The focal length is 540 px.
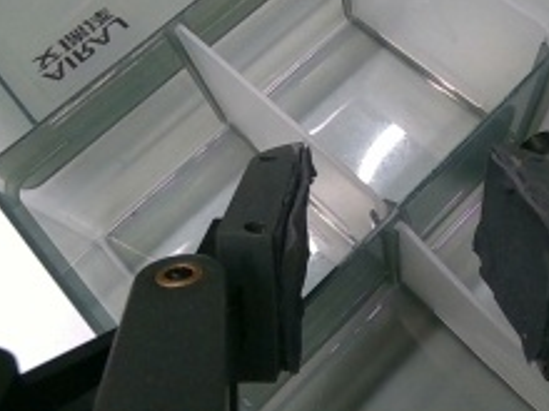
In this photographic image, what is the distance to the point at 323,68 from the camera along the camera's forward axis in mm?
155

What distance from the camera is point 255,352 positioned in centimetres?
7.5

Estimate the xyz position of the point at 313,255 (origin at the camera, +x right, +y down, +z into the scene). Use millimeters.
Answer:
(10, 12, 135)

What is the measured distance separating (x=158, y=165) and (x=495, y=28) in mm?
94

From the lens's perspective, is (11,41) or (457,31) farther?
(11,41)

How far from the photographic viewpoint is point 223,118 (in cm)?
15.1

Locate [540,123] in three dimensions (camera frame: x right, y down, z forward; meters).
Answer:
(0.060, -0.019, 0.115)

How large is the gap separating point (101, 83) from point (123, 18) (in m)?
0.075

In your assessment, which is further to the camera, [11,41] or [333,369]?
[11,41]

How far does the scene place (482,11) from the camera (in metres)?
0.107

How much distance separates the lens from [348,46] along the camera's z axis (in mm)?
156

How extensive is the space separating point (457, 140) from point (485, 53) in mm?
27

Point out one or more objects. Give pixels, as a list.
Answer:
- white divider [258, 120]

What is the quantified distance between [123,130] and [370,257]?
0.313ft

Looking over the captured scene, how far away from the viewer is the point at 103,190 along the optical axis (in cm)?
15.5

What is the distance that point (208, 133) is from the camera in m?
0.154

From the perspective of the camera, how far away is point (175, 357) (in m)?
0.054

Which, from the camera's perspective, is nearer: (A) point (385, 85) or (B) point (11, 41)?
(A) point (385, 85)
